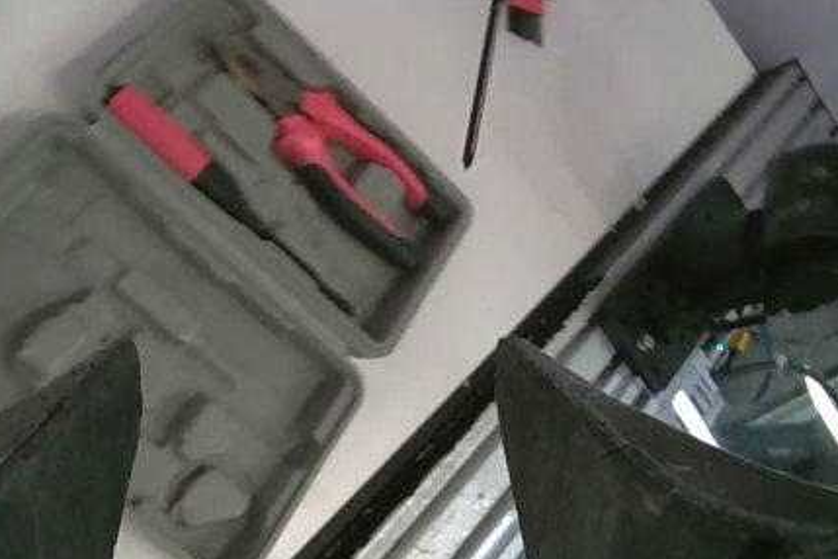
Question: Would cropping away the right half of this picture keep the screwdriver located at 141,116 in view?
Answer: yes

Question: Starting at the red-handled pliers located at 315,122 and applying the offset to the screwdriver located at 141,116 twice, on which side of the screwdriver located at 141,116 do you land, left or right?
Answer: left

